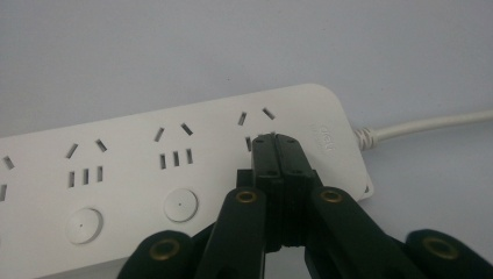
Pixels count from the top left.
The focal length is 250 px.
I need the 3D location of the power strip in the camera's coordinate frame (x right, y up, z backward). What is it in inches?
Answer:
(-2.5, -0.8, -4.5)
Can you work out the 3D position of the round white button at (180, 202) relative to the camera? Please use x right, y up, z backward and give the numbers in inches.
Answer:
(-1.1, -1.1, -4.4)
